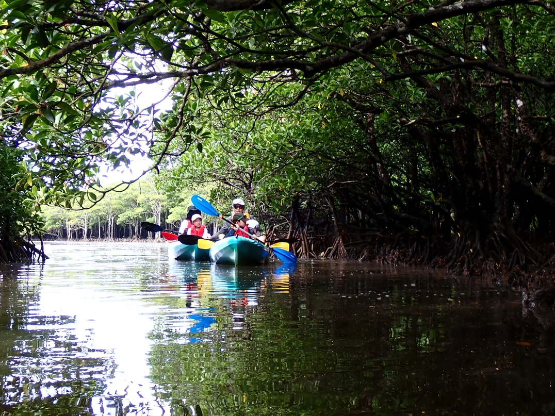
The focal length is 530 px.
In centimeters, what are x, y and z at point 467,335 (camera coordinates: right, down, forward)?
(125, 84, 347)

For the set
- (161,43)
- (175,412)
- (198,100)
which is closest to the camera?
(175,412)

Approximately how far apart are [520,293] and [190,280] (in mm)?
4463

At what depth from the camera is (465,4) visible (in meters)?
3.35

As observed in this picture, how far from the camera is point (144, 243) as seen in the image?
151ft

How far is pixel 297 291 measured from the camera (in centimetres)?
626

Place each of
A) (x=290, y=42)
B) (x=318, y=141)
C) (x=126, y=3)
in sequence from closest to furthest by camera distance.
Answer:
(x=126, y=3) → (x=290, y=42) → (x=318, y=141)

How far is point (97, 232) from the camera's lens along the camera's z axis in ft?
203

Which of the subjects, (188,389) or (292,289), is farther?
(292,289)

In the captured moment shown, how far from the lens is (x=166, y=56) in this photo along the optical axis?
2.58m

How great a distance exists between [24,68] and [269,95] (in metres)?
3.98

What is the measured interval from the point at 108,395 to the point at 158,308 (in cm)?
250

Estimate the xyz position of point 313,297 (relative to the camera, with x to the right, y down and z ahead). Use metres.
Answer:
(0.39, 0.96, 5.65)

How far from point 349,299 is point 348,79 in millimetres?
3134

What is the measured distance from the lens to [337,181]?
43.3 ft

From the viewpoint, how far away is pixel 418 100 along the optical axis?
25.4 ft

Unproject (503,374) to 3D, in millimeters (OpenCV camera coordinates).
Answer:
(1098, 811, 2559)

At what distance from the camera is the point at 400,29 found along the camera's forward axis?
3323 mm

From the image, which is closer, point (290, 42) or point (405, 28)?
point (405, 28)

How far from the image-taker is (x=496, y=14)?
5715mm

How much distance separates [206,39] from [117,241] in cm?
5069

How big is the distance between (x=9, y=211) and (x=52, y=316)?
7372 mm
